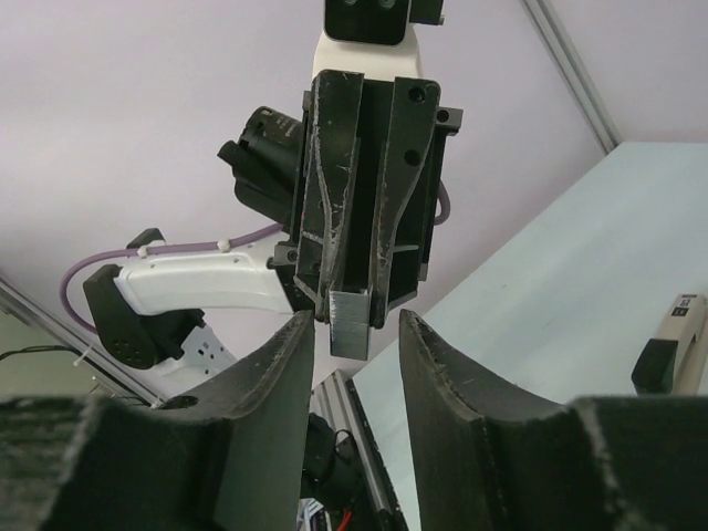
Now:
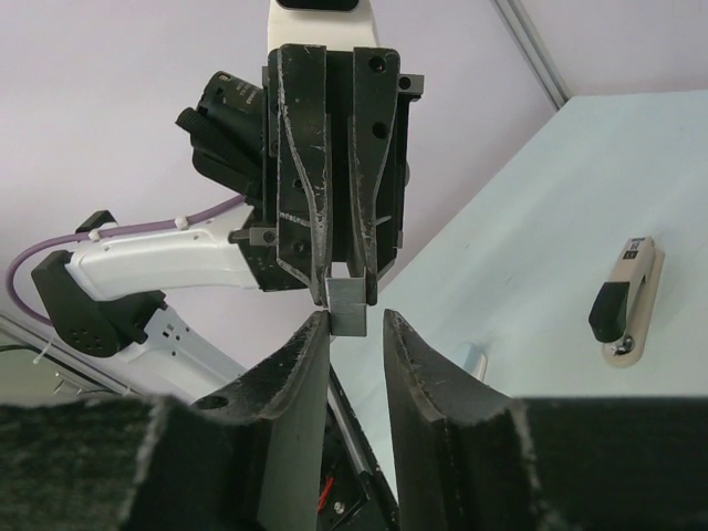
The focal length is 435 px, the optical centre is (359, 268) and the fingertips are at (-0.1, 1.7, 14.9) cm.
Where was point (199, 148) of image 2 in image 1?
[241, 179]
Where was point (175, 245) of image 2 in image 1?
[216, 266]
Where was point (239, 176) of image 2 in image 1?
[276, 205]
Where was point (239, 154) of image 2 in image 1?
[276, 184]
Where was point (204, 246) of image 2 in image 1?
[243, 269]
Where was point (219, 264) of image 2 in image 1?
[256, 288]
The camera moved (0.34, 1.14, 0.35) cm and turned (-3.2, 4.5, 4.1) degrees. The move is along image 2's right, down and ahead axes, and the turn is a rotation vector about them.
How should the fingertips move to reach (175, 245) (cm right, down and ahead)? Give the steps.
In image 1: (216, 266)
Lens distortion: small
Corrected for the turn = (216, 266) rotated by (3.2, -4.5, -4.1) degrees = (176, 253)
Parallax in y = 253 - 245 = 8 px, too small to triangulate
Depth by eye ≈ 35.7 cm
Right of the camera = (x - centre x) · depth / focal length = (175 - 359) · 35.7 / 435 = -15.1 cm
Down from the camera = (y - centre y) · depth / focal length = (245 - 268) · 35.7 / 435 = -1.9 cm
Offset = (right, down, depth) - fingertips = (-15.1, -1.9, 35.7) - (-0.1, 1.7, 14.9) = (-15.0, -3.6, 20.8) cm
Is that point where the fingertips would close? no
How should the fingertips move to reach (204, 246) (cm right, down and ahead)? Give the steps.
In image 1: (243, 269)
Lens distortion: small
Corrected for the turn = (243, 269) rotated by (3.2, -4.5, -4.1) degrees = (205, 254)
Parallax in y = 254 - 246 = 8 px, too small to triangulate
Depth by eye ≈ 35.2 cm
Right of the camera = (x - centre x) · depth / focal length = (204 - 359) · 35.2 / 435 = -12.5 cm
Down from the camera = (y - centre y) · depth / focal length = (246 - 268) · 35.2 / 435 = -1.8 cm
Offset = (right, down, depth) - fingertips = (-12.5, -1.8, 35.2) - (-0.1, 1.7, 14.9) = (-12.4, -3.5, 20.3) cm
Is that point where the fingertips would close? no
